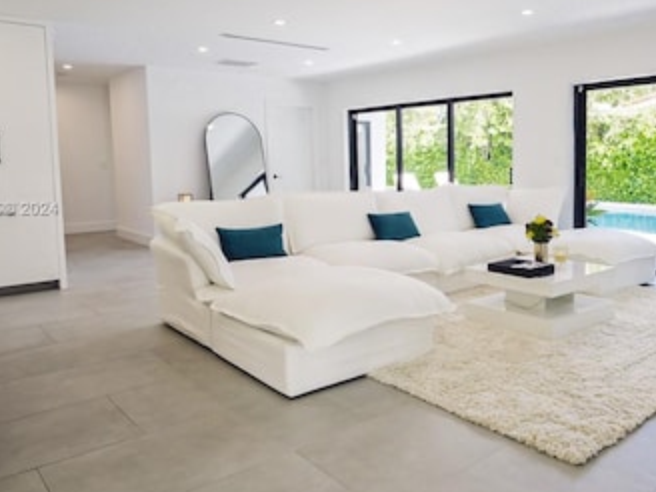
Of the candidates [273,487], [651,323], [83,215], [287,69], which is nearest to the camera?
[273,487]

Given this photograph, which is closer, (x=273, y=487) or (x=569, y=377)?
(x=273, y=487)

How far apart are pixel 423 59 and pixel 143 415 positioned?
5.92 m

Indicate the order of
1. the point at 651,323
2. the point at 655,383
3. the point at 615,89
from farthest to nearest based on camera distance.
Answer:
the point at 615,89 → the point at 651,323 → the point at 655,383

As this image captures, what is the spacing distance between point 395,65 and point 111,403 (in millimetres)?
6198

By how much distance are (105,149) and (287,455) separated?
30.5 ft

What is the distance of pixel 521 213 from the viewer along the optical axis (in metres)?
6.33

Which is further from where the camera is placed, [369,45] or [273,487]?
[369,45]

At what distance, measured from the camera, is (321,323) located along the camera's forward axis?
10.3ft

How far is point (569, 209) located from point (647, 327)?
2856 mm

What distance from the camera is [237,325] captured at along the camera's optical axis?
3661 millimetres

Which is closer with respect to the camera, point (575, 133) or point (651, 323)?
point (651, 323)

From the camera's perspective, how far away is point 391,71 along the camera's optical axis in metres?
8.63

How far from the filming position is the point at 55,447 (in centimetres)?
292

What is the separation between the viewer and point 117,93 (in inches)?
391

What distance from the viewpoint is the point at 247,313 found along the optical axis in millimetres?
3485

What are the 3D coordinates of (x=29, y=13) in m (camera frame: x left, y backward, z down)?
(2.63, -5.84, -2.13)

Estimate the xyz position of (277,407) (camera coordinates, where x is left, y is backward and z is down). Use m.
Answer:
(0.23, -3.12, 0.80)

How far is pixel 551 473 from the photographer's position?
2255 mm

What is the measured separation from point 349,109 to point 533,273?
6451 millimetres

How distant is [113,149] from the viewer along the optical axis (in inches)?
415

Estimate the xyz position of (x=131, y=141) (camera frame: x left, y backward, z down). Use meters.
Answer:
(2.84, -9.47, -1.59)

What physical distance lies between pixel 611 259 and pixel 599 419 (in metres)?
2.70
